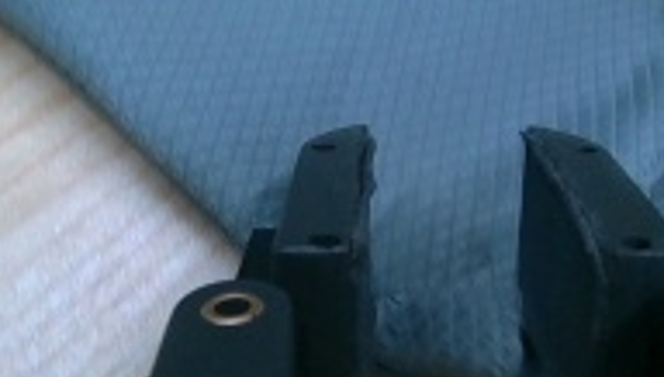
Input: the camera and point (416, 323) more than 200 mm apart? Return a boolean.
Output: false
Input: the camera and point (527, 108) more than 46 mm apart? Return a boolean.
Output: true
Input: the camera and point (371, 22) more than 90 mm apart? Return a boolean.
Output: true
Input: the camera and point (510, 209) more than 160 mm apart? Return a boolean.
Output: false
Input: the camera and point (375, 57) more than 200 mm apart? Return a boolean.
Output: false
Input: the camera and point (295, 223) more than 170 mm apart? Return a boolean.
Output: false
